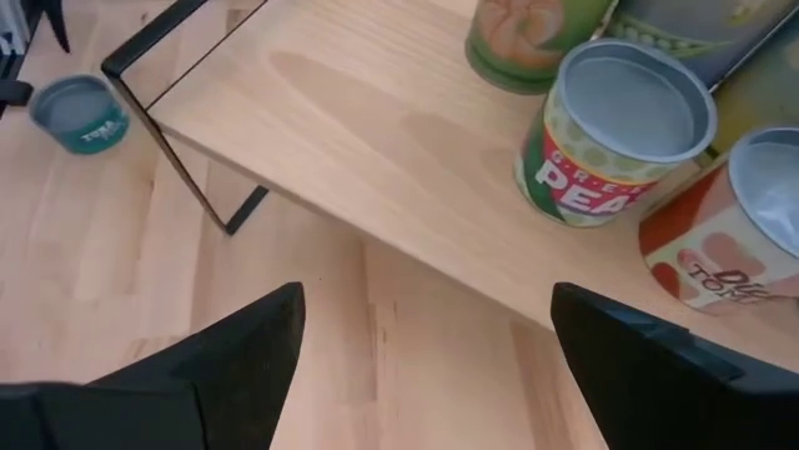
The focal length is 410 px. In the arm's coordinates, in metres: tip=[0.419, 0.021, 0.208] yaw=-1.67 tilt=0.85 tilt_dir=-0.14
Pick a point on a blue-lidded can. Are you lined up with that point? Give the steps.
Blue-lidded can: pixel (76, 110)
Spot straight below the gripper: (397, 388)
Gap right in the picture ≈ -0.282 m
Gap up in the picture ≈ 0.220 m
Picture right, in the arm's axes = (cos(yaw), sin(yaw)) = (cos(-1.67), sin(-1.67)) = (-0.099, -0.995)
Picture up, in the arm's axes = (-sin(yaw), cos(yaw)) = (0.995, -0.099)
Move = gap right * picture right + gap up * picture up = -0.282 * (-0.099, -0.995) + 0.220 * (0.995, -0.099) = (0.247, 0.259) m
Target = tip + move = (0.419, 0.021) + (0.247, 0.259) = (0.666, 0.280) m
Distance to move = sqrt(0.247^2 + 0.259^2) = 0.358 m
Lined up (within 0.02 m)? 0.358 >= 0.02, so no
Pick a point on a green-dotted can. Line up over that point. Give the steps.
Green-dotted can: pixel (526, 31)
Spot straight below the gripper: (397, 388)
Gap right in the picture ≈ 0.057 m
Gap up in the picture ≈ 0.148 m
Picture right, in the arm's axes = (cos(yaw), sin(yaw)) = (cos(-1.67), sin(-1.67)) = (-0.099, -0.995)
Picture up, in the arm's axes = (-sin(yaw), cos(yaw)) = (0.995, -0.099)
Move = gap right * picture right + gap up * picture up = 0.057 * (-0.099, -0.995) + 0.148 * (0.995, -0.099) = (0.142, -0.071) m
Target = tip + move = (0.419, 0.021) + (0.142, -0.071) = (0.561, -0.050) m
Distance to move = sqrt(0.142^2 + (-0.071)^2) = 0.159 m
Already lined up (within 0.02 m)? 0.159 >= 0.02, so no
